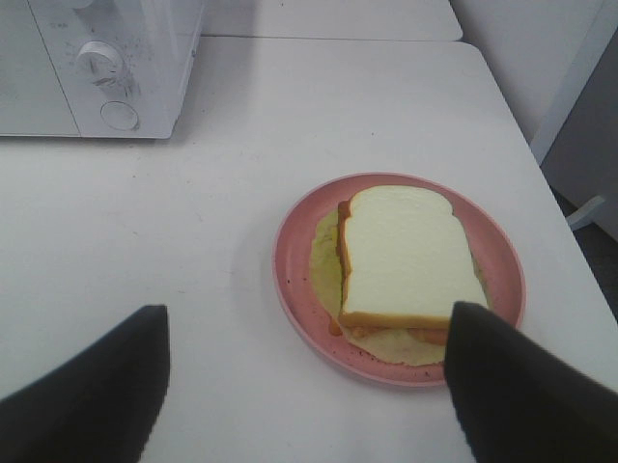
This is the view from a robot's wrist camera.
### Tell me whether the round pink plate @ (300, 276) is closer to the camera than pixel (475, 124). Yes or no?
Yes.

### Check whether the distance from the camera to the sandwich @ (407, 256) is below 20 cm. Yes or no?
No.

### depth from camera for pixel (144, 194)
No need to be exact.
About 48 cm.

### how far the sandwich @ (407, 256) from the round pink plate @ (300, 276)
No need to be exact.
About 9 cm.

